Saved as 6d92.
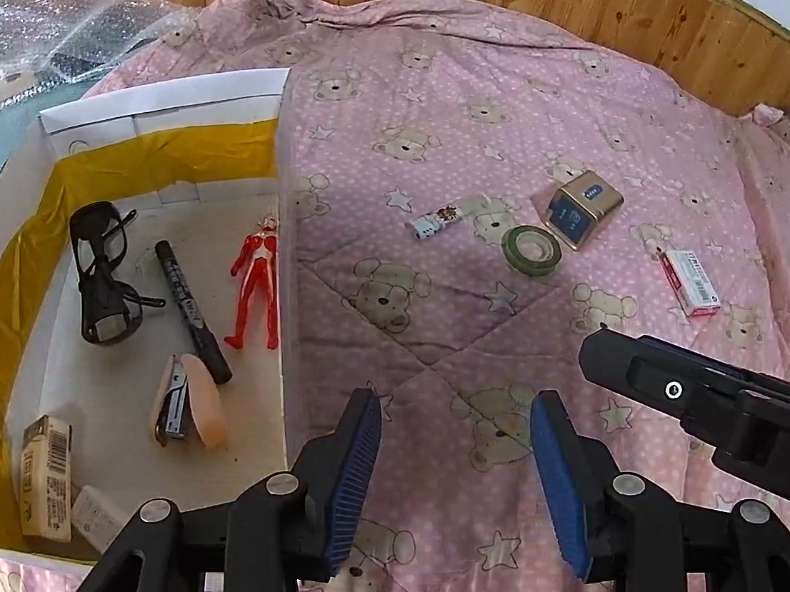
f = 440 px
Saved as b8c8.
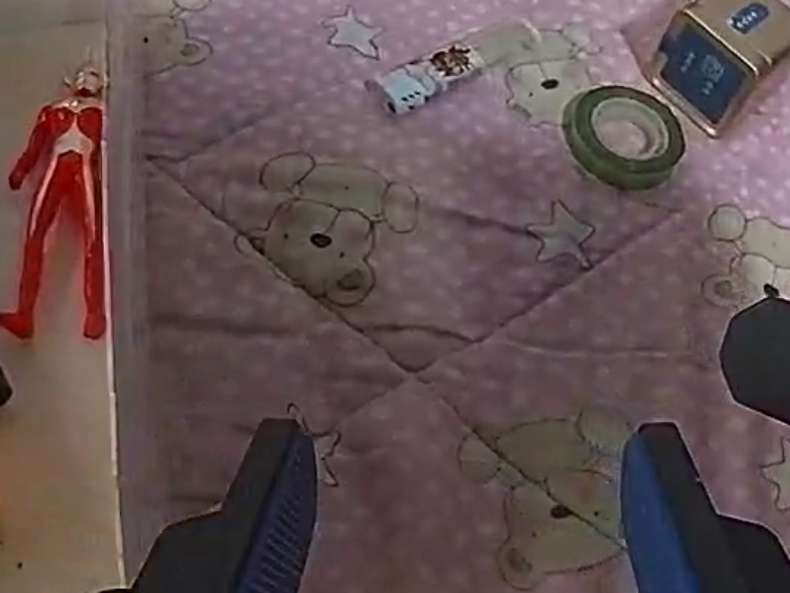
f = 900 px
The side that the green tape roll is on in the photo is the right.
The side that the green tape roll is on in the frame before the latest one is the right.
